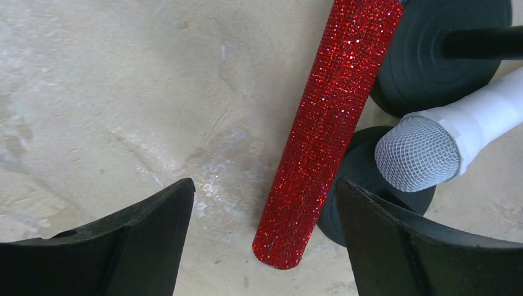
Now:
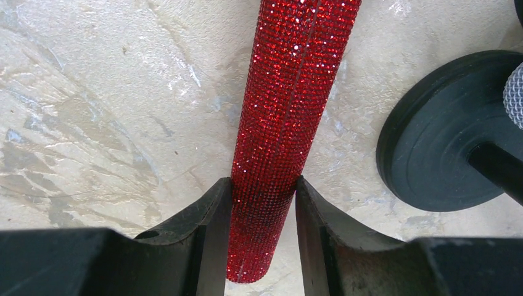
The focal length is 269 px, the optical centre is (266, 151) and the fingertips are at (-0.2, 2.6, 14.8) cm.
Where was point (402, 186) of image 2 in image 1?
[335, 234]
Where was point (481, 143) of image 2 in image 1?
[382, 192]
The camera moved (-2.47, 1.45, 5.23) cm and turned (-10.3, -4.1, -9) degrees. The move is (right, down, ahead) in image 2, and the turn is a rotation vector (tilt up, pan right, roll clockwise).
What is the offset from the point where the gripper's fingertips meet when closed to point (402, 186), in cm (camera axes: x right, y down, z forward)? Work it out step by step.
In image 1: (335, 234)
Lens distortion: small
Corrected for the turn = (335, 234) rotated by (10.3, 4.1, 9) degrees = (343, 195)
Parallax in x = 343 - 402 = -59 px
Pixels from centre = 343 - 266 = 77 px
Depth = (focal length * move right - pixels from centre * move ahead) / parallax = (269 * (-2.47) - 77 * 5.23) / (-59) = (-664.43 - 402.71) / (-59) = -1067.14 / (-59) = 18.1 cm
Right of the camera = (x - centre x) * depth / focal length = (402 - 266) * 18.1 / 269 = 9.2 cm
Down from the camera = (y - centre y) * depth / focal length = (186 - 151) * 18.1 / 269 = 2.4 cm
From the fingertips = (right, down, depth) - fingertips = (9.2, 2.4, 18.1) - (-0.2, 2.6, 14.8) = (9.4, -0.2, 3.3) cm
Would the fingertips close on that exact spot? no
